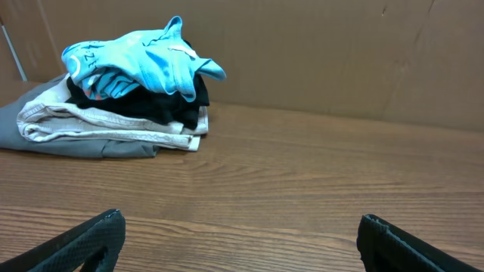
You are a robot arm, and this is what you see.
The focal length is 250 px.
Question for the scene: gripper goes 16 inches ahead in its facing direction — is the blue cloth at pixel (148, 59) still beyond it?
no

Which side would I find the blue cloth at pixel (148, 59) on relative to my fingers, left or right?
left

